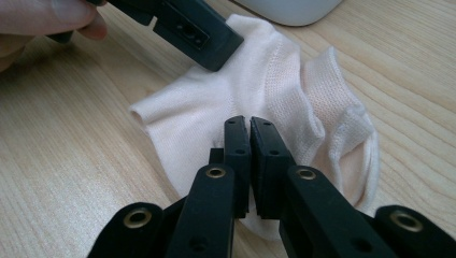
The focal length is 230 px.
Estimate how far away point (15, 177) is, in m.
0.110
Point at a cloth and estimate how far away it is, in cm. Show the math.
Position in the image: (274, 88)
Endpoints: (140, 100), (368, 118)
Apparent size = sqrt((368 - 140)^2 + (118 - 100)^2) = 229 px
Real size ≈ 9.4 cm
Distance = focal length * real size / apparent size = 230 * 9.4 / 229 = 9.4 cm
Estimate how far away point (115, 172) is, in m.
0.112
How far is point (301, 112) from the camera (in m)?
0.092
